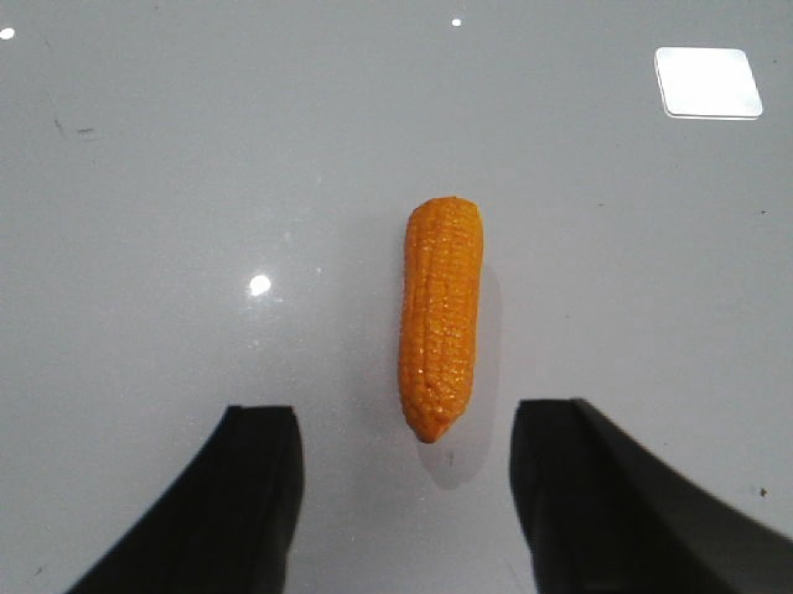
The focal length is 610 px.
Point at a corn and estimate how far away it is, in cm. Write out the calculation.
Pixel: (444, 241)
Endpoints: (433, 441), (446, 196)
Span in pixels = √((446 − 433)² + (441 − 196)²) = 245 px
Actual span ≈ 13.2 cm
Depth = focal length × actual span / span in pixels = 610 × 13.2 / 245 = 32.9 cm
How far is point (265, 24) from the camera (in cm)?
48.2
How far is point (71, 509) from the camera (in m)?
0.298
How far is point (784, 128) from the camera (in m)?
0.419
